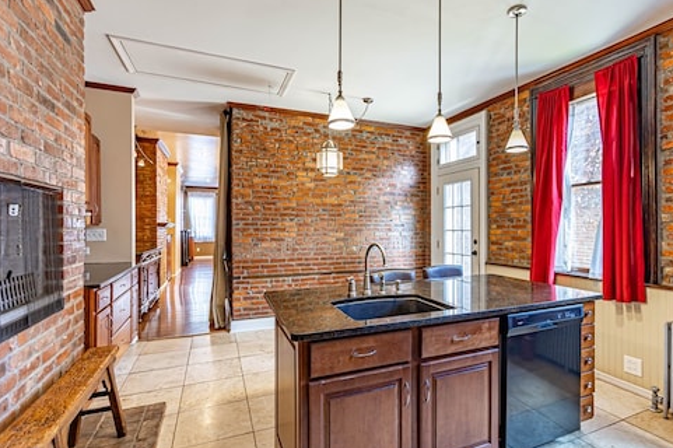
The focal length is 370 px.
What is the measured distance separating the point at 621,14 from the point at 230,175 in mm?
4160

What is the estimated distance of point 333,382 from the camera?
5.26 ft

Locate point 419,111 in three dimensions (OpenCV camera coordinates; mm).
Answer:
(1128, -1503, 4818)

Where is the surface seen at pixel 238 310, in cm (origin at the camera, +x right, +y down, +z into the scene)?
(-119, 108, 475)

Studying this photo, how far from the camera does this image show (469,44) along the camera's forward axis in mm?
2957

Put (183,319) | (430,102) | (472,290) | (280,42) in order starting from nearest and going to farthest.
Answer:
(472,290) → (280,42) → (430,102) → (183,319)

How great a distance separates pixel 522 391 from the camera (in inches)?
77.3

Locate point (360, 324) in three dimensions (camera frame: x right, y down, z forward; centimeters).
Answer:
(12, 45, 165)

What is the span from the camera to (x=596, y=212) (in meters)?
3.07

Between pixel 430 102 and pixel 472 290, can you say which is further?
pixel 430 102

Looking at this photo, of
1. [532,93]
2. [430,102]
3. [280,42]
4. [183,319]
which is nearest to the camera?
[280,42]

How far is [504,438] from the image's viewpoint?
195 centimetres

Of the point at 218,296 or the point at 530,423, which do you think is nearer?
the point at 530,423

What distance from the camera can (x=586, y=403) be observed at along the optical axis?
221cm

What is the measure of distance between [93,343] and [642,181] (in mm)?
4462

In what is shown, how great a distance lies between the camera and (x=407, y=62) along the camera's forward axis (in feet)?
11.0

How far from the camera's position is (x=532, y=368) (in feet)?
6.51

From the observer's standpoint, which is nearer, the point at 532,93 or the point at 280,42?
the point at 280,42

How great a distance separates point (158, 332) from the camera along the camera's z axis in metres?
4.86

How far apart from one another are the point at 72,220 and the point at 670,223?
4029mm

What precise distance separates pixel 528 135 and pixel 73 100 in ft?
12.8

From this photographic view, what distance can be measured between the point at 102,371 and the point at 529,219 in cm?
378

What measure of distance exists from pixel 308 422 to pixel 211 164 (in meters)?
8.63
